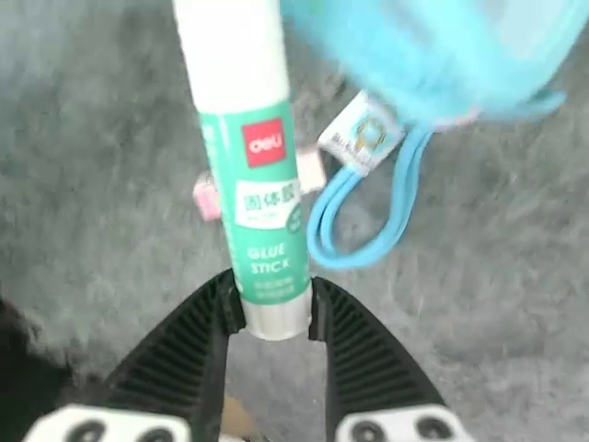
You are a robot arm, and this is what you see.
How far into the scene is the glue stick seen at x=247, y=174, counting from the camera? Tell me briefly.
Roughly 91 millimeters from the viewpoint.
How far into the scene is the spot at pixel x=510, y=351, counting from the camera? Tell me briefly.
Roughly 247 millimeters from the viewpoint.
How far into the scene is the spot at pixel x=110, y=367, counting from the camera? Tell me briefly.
Roughly 255 millimeters from the viewpoint.
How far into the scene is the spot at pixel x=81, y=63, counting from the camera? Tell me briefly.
Roughly 180 millimeters from the viewpoint.
